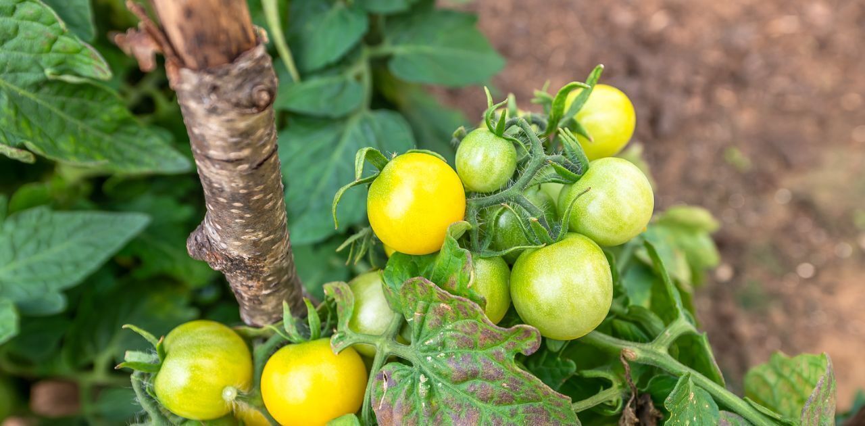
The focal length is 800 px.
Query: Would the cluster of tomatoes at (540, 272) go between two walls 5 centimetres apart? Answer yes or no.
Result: No.
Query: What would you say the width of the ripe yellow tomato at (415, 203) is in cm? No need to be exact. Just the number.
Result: 3
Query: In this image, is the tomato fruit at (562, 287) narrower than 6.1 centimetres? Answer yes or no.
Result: Yes.
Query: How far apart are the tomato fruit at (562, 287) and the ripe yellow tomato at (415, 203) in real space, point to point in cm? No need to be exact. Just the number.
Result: 5
